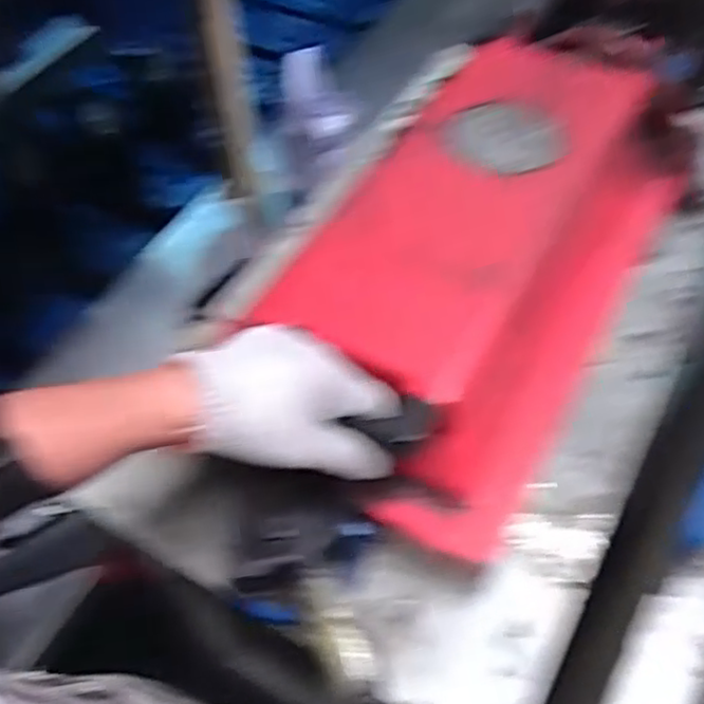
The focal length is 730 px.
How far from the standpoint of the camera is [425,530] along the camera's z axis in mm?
521

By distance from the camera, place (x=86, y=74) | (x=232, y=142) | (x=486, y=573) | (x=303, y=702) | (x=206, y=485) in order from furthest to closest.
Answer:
(x=86, y=74) > (x=232, y=142) > (x=303, y=702) > (x=206, y=485) > (x=486, y=573)

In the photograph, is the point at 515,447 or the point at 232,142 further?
the point at 232,142

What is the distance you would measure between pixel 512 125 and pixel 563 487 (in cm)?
30.9

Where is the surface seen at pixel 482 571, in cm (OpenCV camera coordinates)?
(9.1, 15.3, 50.7)

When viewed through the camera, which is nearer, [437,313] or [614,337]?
[437,313]

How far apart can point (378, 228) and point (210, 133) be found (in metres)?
0.656

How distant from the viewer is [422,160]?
61.7 centimetres

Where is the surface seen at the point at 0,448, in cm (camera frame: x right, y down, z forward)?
(-18.4, 5.1, 38.0)

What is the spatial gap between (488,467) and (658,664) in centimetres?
17.3

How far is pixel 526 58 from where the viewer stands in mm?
675

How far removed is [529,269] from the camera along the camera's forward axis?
1.817 ft

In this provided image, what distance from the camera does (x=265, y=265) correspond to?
712mm

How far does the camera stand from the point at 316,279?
54.7 cm

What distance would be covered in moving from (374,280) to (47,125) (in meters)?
0.776

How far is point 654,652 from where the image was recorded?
50.5cm

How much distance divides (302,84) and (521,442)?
2.614ft

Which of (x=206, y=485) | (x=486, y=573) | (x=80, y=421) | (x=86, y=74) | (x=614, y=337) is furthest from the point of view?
(x=86, y=74)

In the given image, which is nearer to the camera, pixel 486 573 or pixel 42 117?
pixel 486 573

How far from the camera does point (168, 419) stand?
0.409 m

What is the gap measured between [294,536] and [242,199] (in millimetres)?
607

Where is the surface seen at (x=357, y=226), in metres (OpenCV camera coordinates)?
(0.004, -0.096, 0.559)

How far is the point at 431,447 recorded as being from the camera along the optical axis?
20.16 inches
